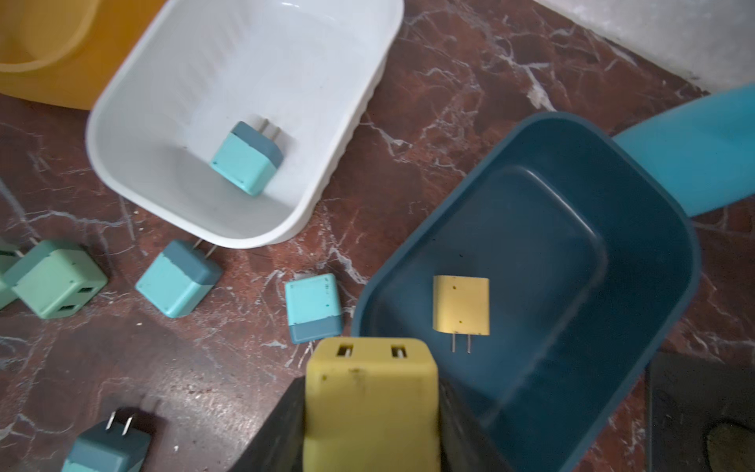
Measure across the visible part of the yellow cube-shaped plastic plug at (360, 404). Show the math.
Actual size: about 3.8 cm
Endpoints: (305, 404), (437, 404)
Size in the image = 437 - 305 = 132 px
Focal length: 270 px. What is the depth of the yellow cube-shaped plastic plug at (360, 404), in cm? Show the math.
Distance = focal length * actual size / size in the image = 270 * 3.8 / 132 = 7.8 cm
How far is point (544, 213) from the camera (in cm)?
25.4
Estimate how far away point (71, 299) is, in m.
0.21
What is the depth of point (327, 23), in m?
0.27
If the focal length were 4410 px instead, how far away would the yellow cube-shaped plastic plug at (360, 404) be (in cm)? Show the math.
Distance = focal length * actual size / size in the image = 4410 * 3.8 / 132 = 127.0 cm
